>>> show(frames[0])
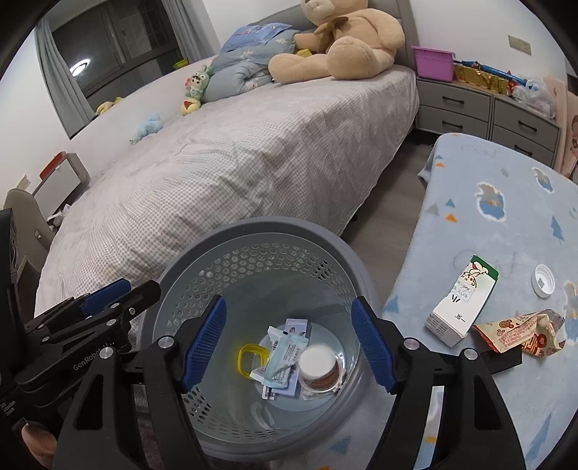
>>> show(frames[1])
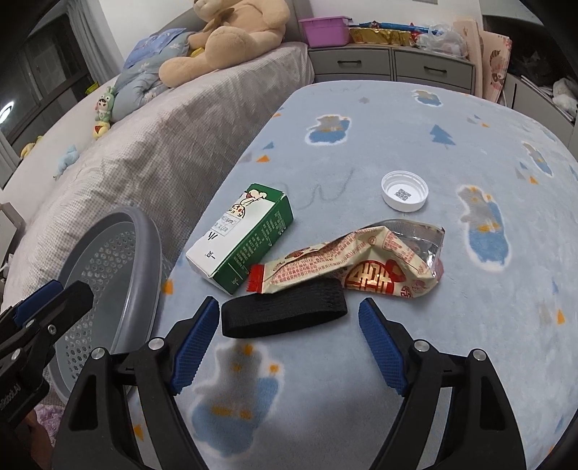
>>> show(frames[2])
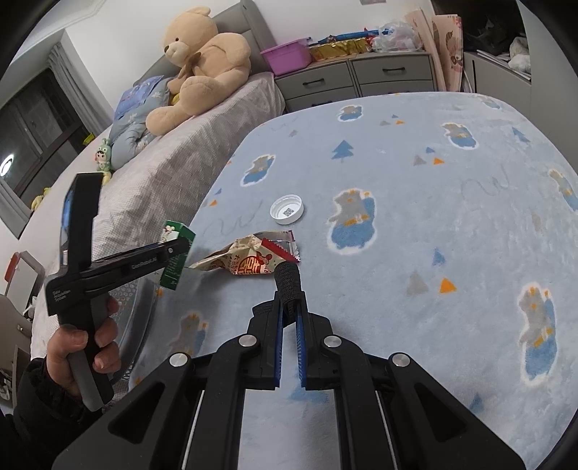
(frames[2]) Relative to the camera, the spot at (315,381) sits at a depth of 64 mm.
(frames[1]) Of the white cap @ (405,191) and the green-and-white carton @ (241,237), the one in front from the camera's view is the green-and-white carton.
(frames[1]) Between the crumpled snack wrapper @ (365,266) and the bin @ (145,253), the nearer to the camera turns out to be the crumpled snack wrapper.
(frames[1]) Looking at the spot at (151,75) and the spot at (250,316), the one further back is the spot at (151,75).
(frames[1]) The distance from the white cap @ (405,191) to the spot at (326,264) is 109 mm.
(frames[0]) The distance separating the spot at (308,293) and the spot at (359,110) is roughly 539 mm.
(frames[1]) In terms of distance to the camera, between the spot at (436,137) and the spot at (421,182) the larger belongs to the spot at (436,137).
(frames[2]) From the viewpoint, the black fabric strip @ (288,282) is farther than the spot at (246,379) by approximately 62 mm.
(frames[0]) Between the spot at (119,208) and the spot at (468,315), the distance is 569 mm.
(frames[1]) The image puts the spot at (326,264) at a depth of 116 mm.
